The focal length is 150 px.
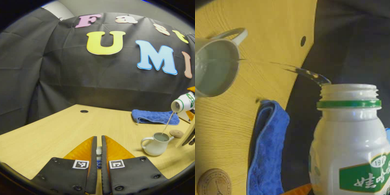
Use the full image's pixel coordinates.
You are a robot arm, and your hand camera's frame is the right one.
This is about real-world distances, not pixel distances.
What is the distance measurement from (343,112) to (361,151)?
0.095 ft

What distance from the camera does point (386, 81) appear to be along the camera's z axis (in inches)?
18.54

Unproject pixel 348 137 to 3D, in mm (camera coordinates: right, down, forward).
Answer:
(32, 26, 78)

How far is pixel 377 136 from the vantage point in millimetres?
77

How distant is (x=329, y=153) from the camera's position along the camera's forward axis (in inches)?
3.18

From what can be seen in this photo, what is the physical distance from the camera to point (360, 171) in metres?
0.07

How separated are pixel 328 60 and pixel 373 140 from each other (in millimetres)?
555

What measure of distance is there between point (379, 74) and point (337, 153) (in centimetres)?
52.1

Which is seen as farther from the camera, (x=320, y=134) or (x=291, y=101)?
(x=291, y=101)

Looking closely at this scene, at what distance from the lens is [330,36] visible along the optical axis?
2.011 feet

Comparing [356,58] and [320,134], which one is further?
[356,58]

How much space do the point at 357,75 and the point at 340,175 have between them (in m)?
0.51

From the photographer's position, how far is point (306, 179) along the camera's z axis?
0.46 metres

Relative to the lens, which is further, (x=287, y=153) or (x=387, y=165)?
(x=287, y=153)

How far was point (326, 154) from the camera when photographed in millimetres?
82

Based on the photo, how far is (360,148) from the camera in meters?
0.07

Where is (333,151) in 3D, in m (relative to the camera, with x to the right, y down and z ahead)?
(0.024, 0.036, 0.079)
